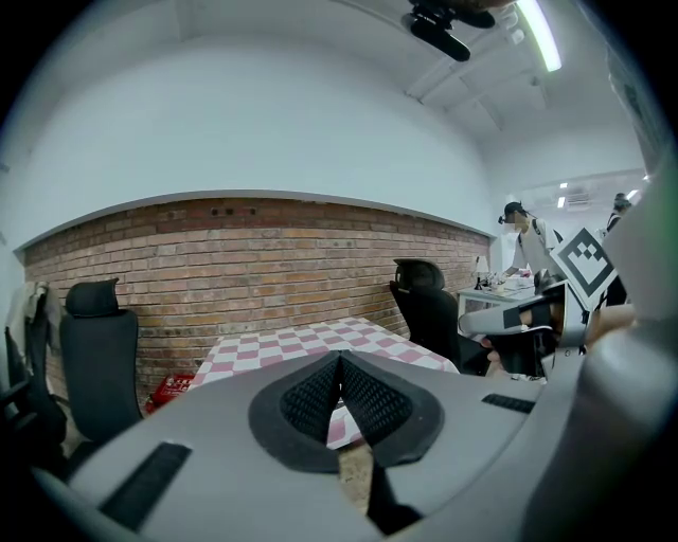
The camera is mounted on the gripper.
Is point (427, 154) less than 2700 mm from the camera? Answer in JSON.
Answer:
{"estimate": true}
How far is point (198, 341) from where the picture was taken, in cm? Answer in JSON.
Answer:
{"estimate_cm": 61.9}
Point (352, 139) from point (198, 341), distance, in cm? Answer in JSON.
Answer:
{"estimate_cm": 141.3}
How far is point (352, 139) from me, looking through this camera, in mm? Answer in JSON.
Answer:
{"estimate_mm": 800}
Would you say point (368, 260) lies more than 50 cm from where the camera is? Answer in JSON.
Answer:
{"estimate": true}
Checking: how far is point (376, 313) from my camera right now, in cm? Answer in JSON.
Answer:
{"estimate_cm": 104.8}
